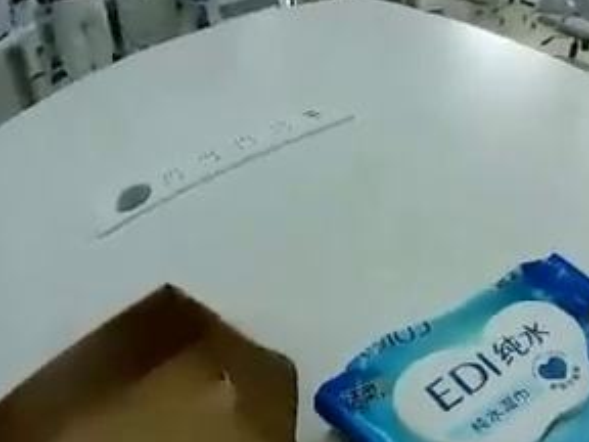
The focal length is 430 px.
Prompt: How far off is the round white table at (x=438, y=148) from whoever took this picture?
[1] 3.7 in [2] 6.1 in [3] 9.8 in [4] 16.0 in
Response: 4

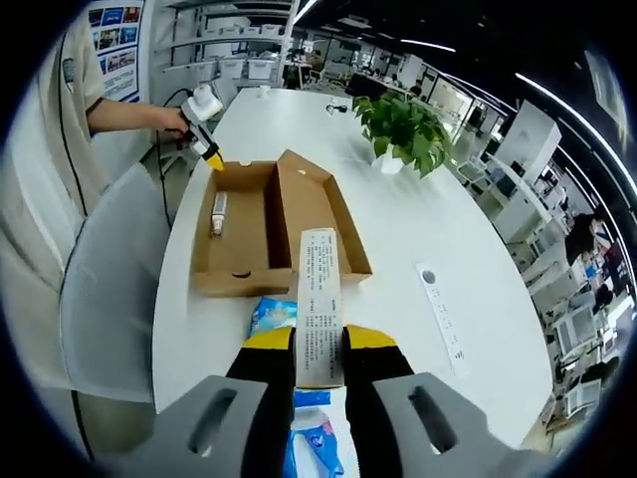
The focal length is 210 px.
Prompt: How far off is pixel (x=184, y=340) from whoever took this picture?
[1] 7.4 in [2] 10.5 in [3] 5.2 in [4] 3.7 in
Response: 2

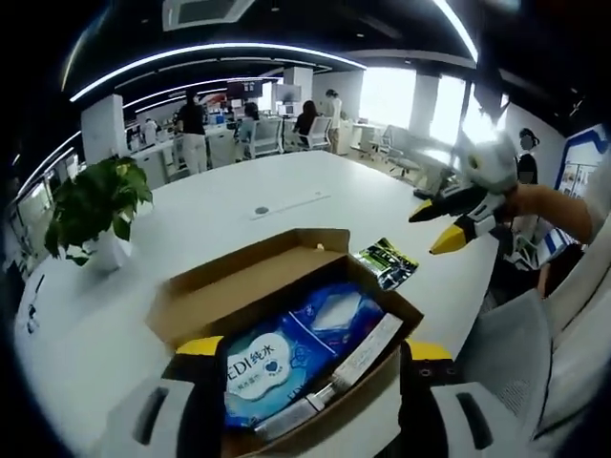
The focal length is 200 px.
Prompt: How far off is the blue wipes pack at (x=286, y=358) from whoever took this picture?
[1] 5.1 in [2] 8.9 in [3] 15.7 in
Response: 2

